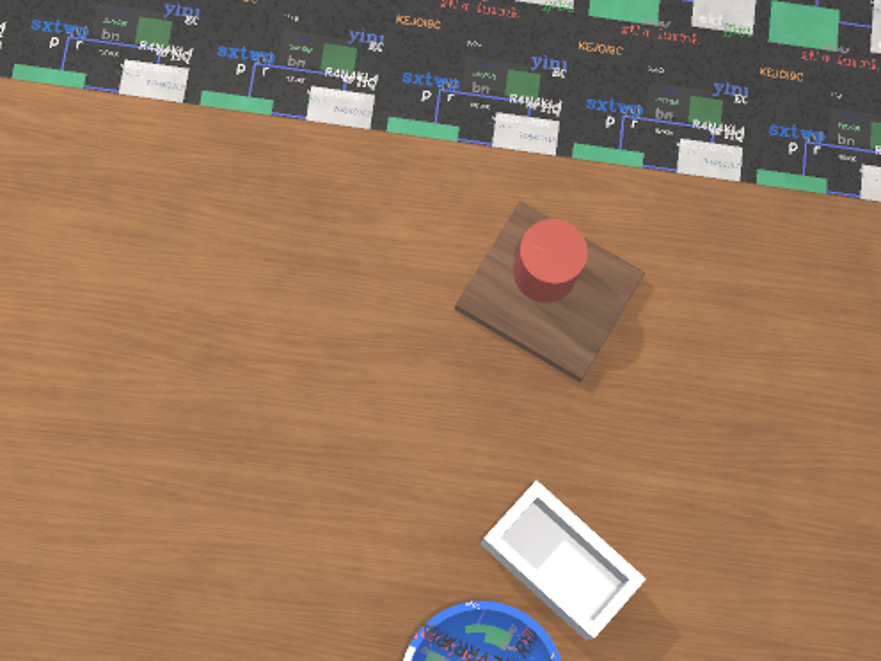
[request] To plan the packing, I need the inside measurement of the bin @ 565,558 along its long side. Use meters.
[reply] Approx. 0.067 m.
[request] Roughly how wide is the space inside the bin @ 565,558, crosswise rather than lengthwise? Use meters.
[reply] Approx. 0.030 m.
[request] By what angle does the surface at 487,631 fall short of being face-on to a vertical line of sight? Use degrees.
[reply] Approx. 51°.
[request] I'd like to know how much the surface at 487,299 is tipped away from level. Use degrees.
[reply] Approx. 0°.
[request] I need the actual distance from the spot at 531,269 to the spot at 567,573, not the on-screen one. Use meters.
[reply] Approx. 0.169 m.
